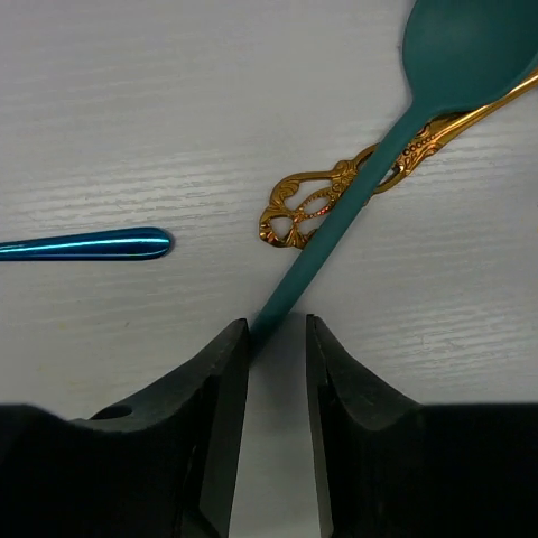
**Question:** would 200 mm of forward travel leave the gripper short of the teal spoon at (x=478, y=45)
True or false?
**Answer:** False.

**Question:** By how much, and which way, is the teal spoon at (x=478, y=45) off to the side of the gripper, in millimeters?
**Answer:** right 66

